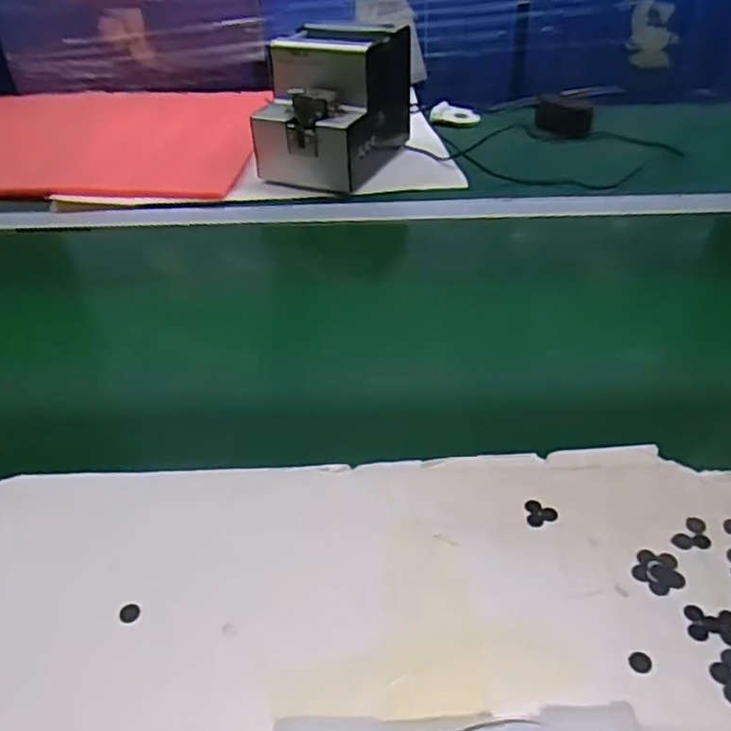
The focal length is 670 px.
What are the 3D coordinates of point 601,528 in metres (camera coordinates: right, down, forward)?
(0.136, 0.094, 0.386)

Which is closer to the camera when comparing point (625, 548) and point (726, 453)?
point (625, 548)

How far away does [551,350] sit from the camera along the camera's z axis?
156.9cm

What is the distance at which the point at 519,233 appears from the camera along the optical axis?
1.439m

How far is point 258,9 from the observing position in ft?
3.446

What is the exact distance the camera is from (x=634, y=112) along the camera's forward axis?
44.45 inches

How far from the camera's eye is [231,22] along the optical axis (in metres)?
1.055

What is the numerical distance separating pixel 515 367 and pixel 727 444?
1.575 feet

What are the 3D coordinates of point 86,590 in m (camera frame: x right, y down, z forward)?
(-0.149, 0.120, 0.353)

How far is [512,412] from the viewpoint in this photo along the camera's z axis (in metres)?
1.624

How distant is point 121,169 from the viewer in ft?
2.962

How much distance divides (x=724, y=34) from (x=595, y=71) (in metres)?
0.208

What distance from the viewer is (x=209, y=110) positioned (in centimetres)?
103.1

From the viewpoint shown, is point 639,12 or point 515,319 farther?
point 515,319

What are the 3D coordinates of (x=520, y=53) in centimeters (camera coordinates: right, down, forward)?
(25.1, -50.5, 109.3)

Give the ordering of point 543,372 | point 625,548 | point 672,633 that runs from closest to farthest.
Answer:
point 672,633 < point 625,548 < point 543,372

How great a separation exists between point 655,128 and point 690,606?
96.4 cm

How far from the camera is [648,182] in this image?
2.716 feet

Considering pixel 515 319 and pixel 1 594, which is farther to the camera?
pixel 515 319

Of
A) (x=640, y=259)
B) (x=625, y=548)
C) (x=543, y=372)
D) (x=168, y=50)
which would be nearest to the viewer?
(x=625, y=548)

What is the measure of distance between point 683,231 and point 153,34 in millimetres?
1059

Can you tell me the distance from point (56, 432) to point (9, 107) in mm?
502

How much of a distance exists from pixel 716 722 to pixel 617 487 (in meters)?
0.138
